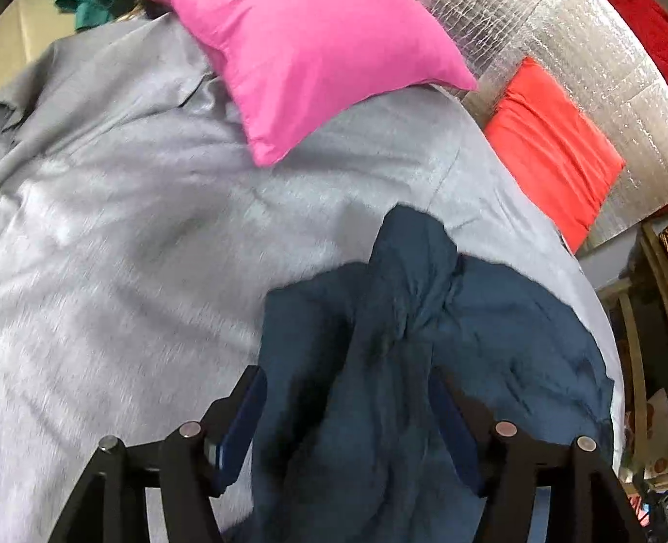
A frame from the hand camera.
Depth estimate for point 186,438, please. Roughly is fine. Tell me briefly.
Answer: The z-distance from the camera to point 186,438 is 63 millimeters.
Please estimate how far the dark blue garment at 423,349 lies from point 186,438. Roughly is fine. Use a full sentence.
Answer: The estimated distance from point 186,438 to the dark blue garment at 423,349 is 138 millimeters.
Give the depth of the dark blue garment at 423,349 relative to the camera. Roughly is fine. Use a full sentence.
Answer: The depth of the dark blue garment at 423,349 is 165 millimeters.
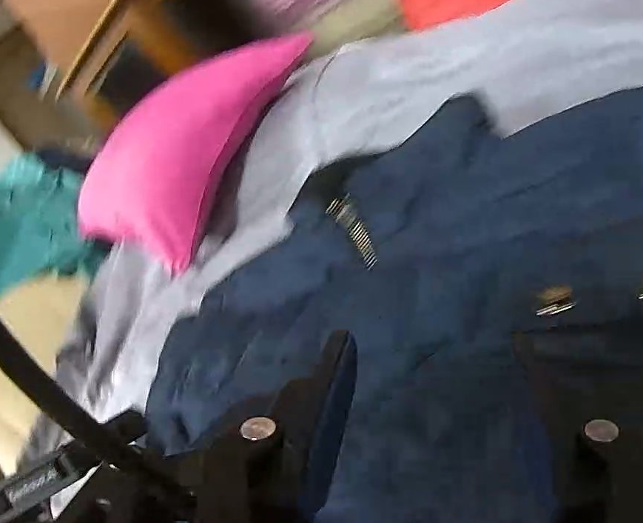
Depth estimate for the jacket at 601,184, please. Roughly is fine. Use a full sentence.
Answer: The z-distance from the camera to the jacket at 601,184 is 201 millimeters.
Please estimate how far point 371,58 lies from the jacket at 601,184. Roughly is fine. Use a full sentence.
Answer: The estimated distance from the jacket at 601,184 to point 371,58 is 468 millimeters.
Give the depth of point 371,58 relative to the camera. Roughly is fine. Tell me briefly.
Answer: The depth of point 371,58 is 591 millimeters.
